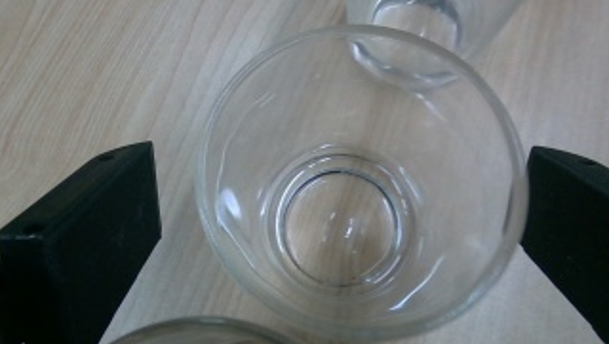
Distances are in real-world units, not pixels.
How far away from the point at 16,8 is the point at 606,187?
10.40 inches

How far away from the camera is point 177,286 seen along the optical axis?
0.551 feet

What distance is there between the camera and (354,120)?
0.179 m

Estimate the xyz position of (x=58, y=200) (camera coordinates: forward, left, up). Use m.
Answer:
(0.071, 0.043, -0.005)

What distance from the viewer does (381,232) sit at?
0.171 metres

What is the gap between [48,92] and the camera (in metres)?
0.195

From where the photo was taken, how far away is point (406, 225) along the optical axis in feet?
0.558

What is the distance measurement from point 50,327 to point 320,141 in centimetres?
12.8

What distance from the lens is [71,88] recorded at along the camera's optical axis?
19.6 centimetres

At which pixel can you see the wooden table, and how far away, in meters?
(39, 37), 0.205 meters

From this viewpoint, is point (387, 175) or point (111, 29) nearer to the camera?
point (387, 175)

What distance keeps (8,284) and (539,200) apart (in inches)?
4.04

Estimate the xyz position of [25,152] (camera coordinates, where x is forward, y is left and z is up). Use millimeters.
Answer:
(187, 128, 9)

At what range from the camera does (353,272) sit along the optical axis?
0.546 feet

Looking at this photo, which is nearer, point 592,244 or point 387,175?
point 592,244

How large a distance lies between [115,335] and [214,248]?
0.173ft

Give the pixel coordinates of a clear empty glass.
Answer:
(362, 198)

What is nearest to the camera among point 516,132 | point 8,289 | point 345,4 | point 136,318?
point 8,289

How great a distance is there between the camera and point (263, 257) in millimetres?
165
